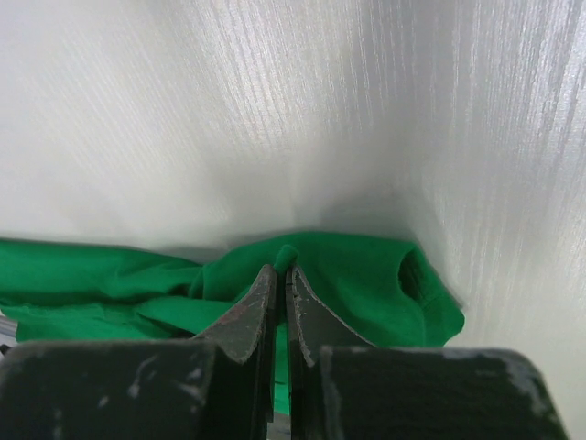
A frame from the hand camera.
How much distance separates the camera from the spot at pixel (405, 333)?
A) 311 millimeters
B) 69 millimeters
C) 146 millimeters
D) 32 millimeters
C) 146 millimeters
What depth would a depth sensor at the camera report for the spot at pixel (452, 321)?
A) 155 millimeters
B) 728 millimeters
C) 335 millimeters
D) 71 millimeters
A) 155 millimeters
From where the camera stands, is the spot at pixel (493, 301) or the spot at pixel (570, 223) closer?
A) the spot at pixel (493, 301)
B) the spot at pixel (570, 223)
B) the spot at pixel (570, 223)
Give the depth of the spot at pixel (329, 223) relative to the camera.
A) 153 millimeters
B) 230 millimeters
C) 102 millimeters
A) 153 millimeters
